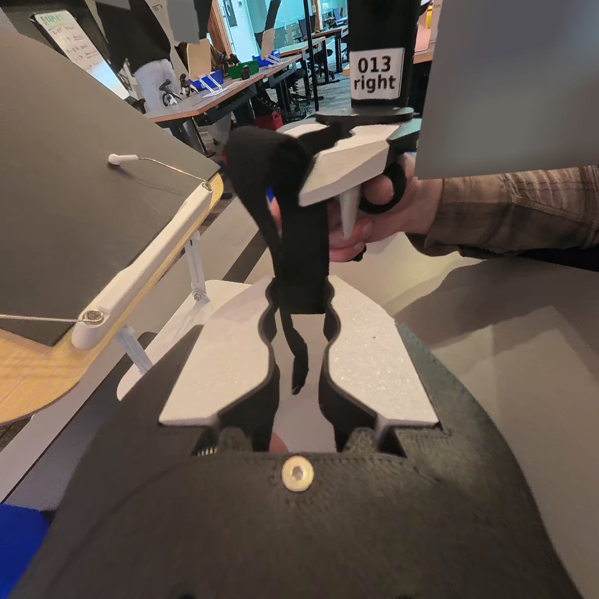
(1) Depth to the spot at pixel (408,393), please. Report lengths in millimetres.
Solution: 69mm
(2) From where this photo was taken, how far away is the spot at pixel (197,149) in millimetres?
Solution: 2838mm
(3) Could you figure out which of the spot at pixel (18,102) and the spot at pixel (211,445) is farther away?
Solution: The spot at pixel (18,102)
